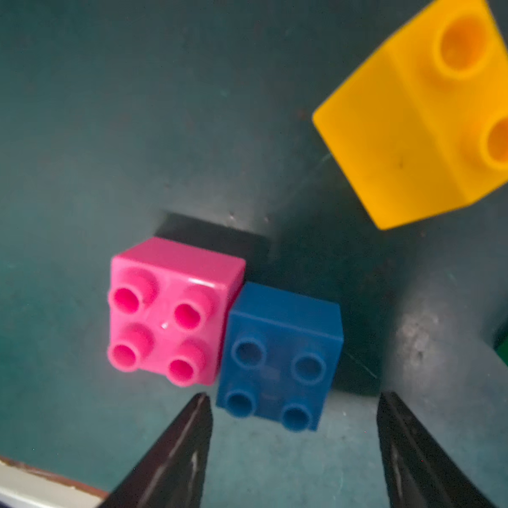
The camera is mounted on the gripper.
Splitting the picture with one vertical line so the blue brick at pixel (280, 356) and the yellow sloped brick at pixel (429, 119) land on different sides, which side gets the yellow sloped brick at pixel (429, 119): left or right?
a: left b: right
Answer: b
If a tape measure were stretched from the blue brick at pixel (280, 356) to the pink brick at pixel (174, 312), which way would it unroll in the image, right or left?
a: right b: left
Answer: b
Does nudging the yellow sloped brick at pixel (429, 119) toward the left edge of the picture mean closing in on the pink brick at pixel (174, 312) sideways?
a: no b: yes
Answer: b
